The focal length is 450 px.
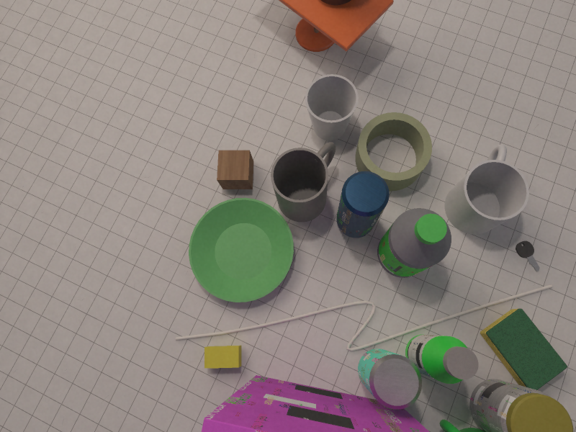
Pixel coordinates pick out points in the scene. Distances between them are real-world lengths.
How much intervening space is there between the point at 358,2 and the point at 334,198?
262mm

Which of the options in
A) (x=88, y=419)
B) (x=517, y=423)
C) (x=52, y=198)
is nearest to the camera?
(x=517, y=423)

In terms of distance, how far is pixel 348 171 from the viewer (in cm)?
65.3

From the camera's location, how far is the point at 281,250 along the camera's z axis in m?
0.618

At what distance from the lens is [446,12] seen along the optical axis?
705mm

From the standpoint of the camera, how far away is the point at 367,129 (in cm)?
61.5

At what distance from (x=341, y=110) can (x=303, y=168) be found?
0.113m

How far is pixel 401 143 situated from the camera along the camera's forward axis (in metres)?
0.658

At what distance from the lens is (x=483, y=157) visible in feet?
2.120

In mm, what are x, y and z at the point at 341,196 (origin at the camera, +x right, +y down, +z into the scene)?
(61, -22, 514)

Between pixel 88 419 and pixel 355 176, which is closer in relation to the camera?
pixel 355 176

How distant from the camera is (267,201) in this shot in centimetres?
64.9

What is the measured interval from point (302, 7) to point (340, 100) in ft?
0.432

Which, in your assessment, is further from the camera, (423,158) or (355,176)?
(423,158)

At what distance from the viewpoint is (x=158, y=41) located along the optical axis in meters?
0.722

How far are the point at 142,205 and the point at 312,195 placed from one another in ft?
0.809

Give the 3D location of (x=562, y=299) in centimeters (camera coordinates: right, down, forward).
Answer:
(36.0, 10.9, 59.4)

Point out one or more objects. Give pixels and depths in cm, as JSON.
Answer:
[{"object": "key", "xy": [527, 253], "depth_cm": 60.7}, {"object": "can", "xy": [361, 203], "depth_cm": 50.3}]
